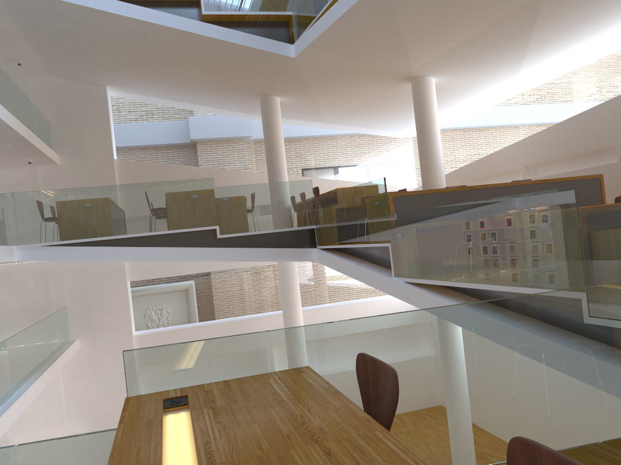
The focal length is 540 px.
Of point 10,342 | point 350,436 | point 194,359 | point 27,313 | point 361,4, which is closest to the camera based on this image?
point 350,436

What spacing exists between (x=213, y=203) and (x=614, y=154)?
6290 mm

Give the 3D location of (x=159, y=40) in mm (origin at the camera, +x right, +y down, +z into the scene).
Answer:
(-2531, -3234, 9032)

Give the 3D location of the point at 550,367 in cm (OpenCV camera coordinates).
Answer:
(116, 65, 259)

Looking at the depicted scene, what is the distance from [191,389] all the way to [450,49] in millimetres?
7668

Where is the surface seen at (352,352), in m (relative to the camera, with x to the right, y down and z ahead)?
(0.19, 0.54, 2.41)

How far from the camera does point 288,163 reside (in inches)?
539

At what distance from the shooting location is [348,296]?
14.0 m

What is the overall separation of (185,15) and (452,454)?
8.23 metres

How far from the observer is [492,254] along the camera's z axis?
4765 mm

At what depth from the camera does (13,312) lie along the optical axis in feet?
38.5

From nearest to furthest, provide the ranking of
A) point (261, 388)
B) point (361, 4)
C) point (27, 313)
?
point (261, 388) < point (361, 4) < point (27, 313)

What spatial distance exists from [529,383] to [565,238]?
1.77m

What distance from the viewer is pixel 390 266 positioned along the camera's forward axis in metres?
7.09

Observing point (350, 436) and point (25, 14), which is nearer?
point (350, 436)

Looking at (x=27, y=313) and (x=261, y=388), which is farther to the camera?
(x=27, y=313)

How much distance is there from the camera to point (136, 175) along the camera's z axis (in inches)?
492

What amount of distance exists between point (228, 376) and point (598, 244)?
2.78 metres

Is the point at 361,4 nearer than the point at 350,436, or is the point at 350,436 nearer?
the point at 350,436

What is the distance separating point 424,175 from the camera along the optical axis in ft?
32.5

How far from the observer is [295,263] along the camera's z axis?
11531 millimetres

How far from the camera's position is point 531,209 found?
4271 millimetres

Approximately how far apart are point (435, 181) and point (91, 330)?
813cm
